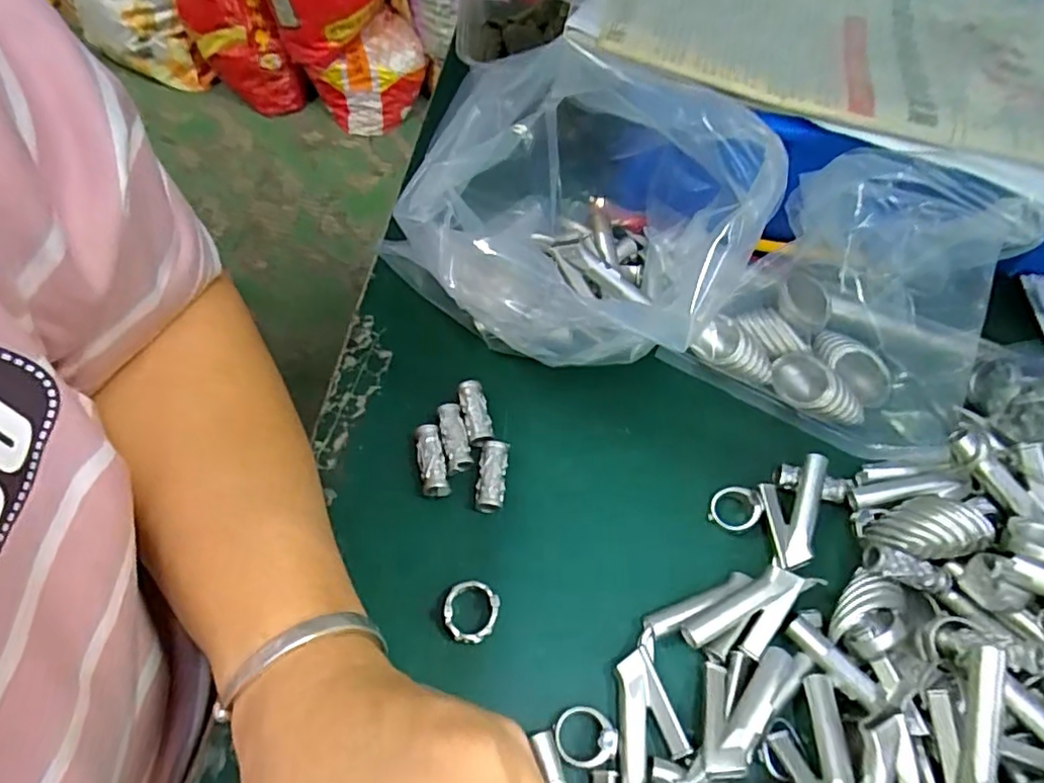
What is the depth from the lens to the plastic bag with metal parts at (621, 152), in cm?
29.7
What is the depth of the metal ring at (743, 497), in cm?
28.8
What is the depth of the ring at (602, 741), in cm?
23.3
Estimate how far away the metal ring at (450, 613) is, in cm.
25.4
